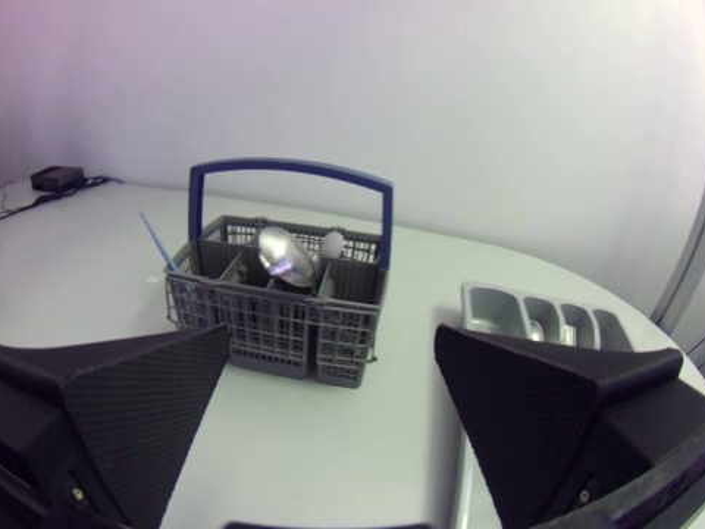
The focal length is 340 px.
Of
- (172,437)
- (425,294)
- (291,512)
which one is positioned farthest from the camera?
(425,294)

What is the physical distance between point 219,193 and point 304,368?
0.629 meters

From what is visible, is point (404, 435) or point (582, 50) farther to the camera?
point (582, 50)

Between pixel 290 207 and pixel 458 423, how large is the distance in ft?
2.042

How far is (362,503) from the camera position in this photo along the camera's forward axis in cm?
23.5

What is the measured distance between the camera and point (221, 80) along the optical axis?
2.181 ft

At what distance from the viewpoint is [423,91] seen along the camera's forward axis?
60.8cm

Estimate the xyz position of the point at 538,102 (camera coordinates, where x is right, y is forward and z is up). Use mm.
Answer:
(395, 561, 332)

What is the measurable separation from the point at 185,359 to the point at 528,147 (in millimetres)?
736

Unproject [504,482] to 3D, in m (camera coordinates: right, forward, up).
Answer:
(0.036, 0.060, -0.051)

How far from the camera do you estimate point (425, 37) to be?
549 millimetres

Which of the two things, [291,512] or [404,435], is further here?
[404,435]

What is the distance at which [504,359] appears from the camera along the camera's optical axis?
67 millimetres

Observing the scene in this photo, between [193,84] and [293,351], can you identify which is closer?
[293,351]

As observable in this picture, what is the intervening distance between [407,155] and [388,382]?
492 millimetres

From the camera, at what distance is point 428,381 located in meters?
0.368

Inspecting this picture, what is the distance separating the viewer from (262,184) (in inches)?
30.50

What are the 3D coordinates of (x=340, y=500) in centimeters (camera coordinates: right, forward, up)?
(-0.8, 23.6, -20.4)

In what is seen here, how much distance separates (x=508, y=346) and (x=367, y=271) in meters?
0.281

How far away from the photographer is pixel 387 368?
1.254ft

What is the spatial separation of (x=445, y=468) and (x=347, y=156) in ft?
2.047

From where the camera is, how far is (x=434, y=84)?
59.6 centimetres

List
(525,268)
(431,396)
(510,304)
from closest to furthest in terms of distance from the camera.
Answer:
1. (431,396)
2. (510,304)
3. (525,268)
